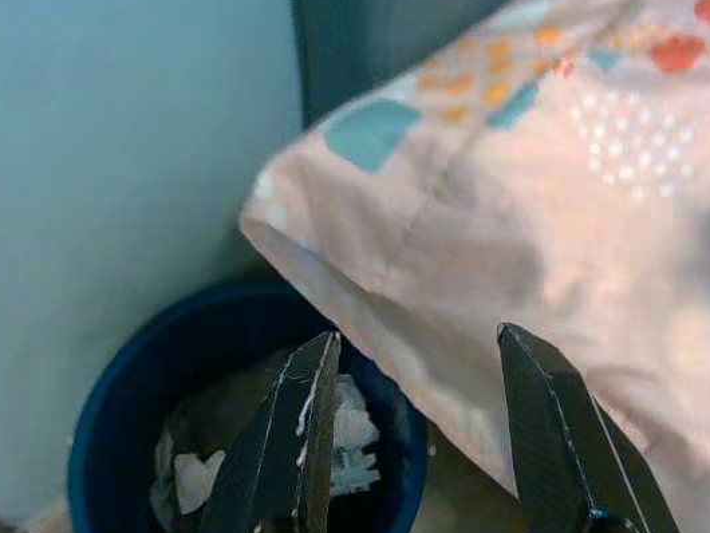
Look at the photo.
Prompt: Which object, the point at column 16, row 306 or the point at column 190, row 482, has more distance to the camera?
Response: the point at column 190, row 482

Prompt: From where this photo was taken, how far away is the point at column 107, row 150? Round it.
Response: ~36 centimeters

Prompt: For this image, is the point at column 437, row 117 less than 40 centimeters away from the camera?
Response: yep

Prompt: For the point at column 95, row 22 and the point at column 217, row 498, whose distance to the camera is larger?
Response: the point at column 95, row 22

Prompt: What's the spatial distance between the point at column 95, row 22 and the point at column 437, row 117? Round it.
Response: ~20 centimeters

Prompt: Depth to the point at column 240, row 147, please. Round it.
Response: ~44 centimeters

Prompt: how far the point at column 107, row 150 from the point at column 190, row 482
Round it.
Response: ~32 centimeters

